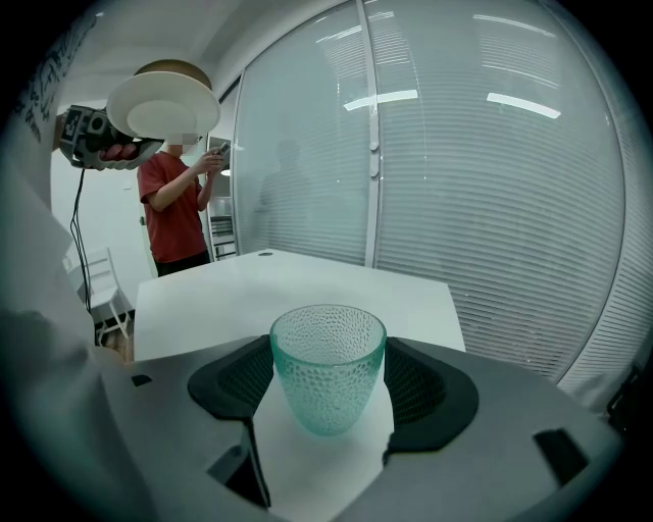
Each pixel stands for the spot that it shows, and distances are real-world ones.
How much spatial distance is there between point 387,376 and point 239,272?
0.49 meters

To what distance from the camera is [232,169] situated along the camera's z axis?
39.70 inches

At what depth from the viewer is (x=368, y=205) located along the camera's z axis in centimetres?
52.7

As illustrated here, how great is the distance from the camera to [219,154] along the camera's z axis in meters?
0.54

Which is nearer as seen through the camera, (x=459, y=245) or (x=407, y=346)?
(x=407, y=346)

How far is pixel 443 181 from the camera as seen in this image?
1.248 ft

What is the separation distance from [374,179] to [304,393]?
1.906 feet

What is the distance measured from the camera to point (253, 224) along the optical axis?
979mm

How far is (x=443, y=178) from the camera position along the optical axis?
37.8 centimetres

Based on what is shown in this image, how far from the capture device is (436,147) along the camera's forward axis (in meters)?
0.36

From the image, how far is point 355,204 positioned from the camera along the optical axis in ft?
1.87

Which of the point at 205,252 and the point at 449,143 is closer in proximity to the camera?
the point at 449,143

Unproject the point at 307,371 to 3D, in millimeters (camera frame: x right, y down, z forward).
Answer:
(-10, 55, 66)

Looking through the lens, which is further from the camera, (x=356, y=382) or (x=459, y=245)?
(x=459, y=245)

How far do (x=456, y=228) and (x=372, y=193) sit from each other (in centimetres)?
30.1

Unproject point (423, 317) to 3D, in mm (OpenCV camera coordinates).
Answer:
(175, 105, 242)

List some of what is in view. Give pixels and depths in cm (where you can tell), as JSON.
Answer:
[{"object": "raised plate", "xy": [162, 101]}, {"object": "frosted glass wall", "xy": [490, 184]}, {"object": "green dimpled glass", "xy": [328, 356]}, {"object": "red shirt", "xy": [176, 214]}, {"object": "table", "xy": [286, 286], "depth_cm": 36.5}]

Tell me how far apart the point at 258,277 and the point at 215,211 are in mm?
2399
